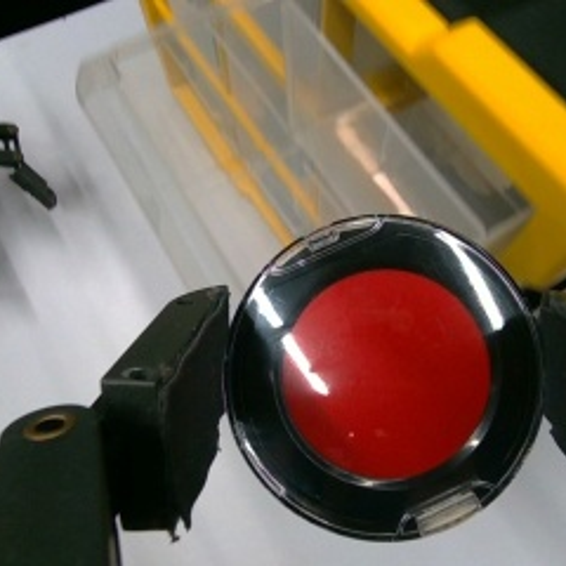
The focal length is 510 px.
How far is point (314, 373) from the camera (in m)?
0.082
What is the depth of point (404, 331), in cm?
8.3
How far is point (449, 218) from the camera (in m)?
0.162
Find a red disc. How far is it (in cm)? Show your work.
Position in the image: (385, 383)
Endpoints: (311, 301), (458, 448)
Size in the image = √((458 − 311)² + (448 − 301)²) = 208 px
True size ≈ 3.3 cm
Distance from the camera = focal length × true size ÷ size in the image = 510 × 3.3 ÷ 208 = 8.1 cm
